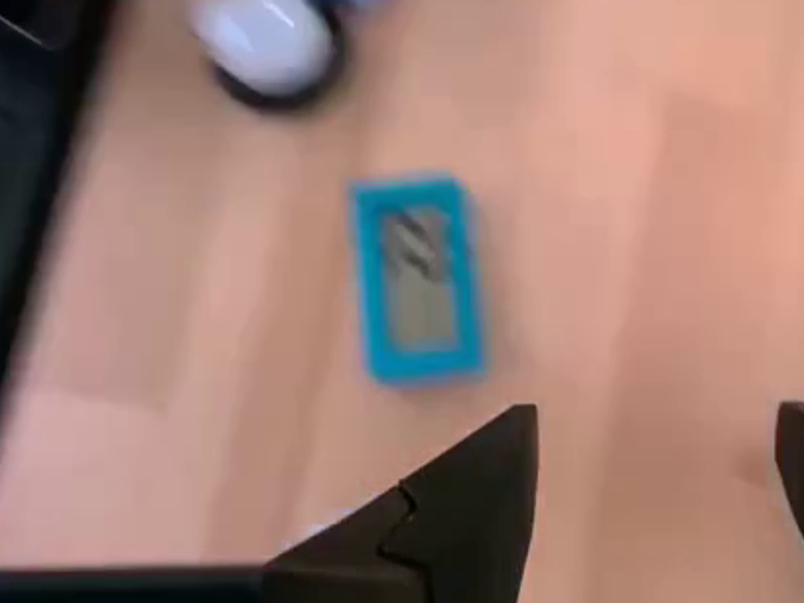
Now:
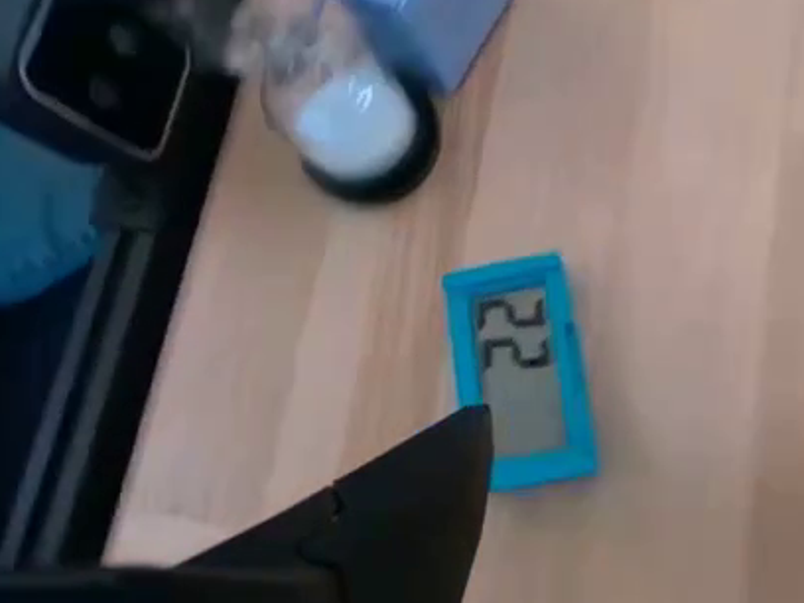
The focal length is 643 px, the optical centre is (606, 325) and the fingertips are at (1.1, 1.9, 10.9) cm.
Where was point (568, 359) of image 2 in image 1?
[464, 274]
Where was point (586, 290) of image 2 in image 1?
[484, 210]
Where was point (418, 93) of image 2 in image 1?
[330, 13]
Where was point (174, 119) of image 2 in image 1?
[79, 12]
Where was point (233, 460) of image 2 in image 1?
[143, 346]
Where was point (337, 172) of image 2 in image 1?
[251, 81]
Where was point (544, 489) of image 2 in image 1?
[436, 386]
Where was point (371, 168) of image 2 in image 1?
[284, 81]
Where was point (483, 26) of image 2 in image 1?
out of view
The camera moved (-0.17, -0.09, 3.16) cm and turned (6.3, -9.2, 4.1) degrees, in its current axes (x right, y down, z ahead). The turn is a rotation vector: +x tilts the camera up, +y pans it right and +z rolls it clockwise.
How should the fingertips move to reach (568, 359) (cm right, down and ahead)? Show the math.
Same point in image 1: (464, 274)
Lens distortion: small
Without the rotation = (464, 274) rotated by (-6.3, 9.2, -4.1) degrees = (569, 352)
Shift in y = 352 − 359 = -7 px, too small to triangulate
Estimated depth ≈ 18.1 cm
Right of the camera = (x − centre x) × depth ÷ focal length = (568 − 606) × 18.1 ÷ 643 = -1.1 cm
Down from the camera = (y − centre y) × depth ÷ focal length = (359 − 325) × 18.1 ÷ 643 = 1.0 cm
From the fingertips = (right, down, depth) − fingertips = (-1.1, 1.0, 18.1) − (1.1, 1.9, 10.9) = (-2.2, -0.9, 7.2) cm
Is that point where the fingertips would close? no
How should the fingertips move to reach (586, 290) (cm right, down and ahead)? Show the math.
Same point in image 1: (484, 210)
Lens distortion: small
Without the rotation = (484, 210) rotated by (-6.3, 9.2, -4.1) degrees = (584, 288)
Shift in x = 584 − 586 = -2 px, too small to triangulate
Estimated depth ≈ 19.4 cm
Right of the camera = (x − centre x) × depth ÷ focal length = (586 − 606) × 19.4 ÷ 643 = -0.6 cm
Down from the camera = (y − centre y) × depth ÷ focal length = (290 − 325) × 19.4 ÷ 643 = -1.1 cm
From the fingertips = (right, down, depth) − fingertips = (-0.6, -1.1, 19.4) − (1.1, 1.9, 10.9) = (-1.7, -3.0, 8.5) cm
Is that point where the fingertips would close? no
